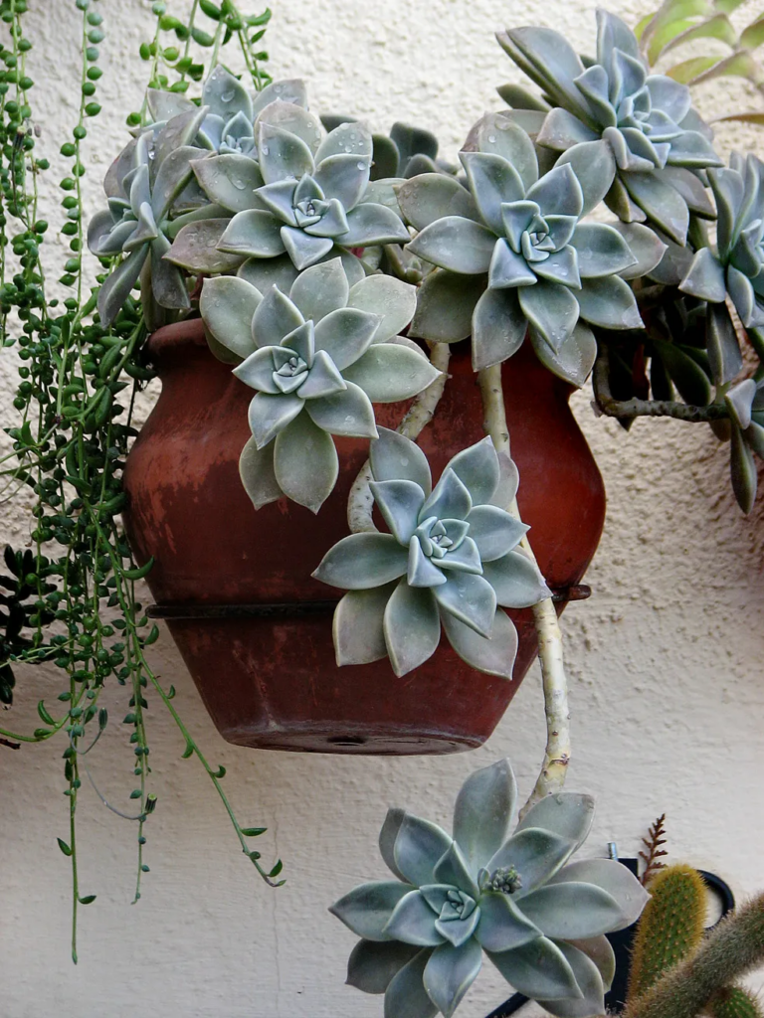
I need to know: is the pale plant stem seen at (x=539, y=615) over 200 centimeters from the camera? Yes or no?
no
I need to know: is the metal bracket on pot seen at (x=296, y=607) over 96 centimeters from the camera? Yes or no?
no
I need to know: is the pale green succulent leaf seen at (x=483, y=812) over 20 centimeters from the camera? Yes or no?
yes
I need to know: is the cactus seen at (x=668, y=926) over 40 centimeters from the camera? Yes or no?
yes
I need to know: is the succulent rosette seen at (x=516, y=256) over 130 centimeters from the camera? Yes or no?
no
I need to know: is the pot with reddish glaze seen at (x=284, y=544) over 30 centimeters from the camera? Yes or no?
yes
